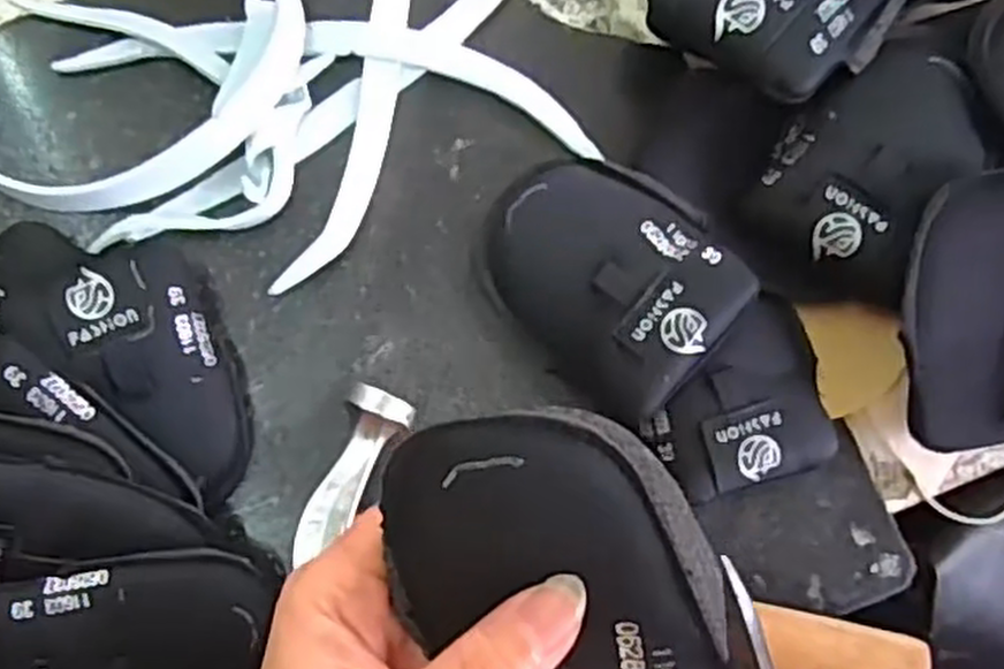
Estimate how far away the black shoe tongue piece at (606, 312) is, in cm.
34.3
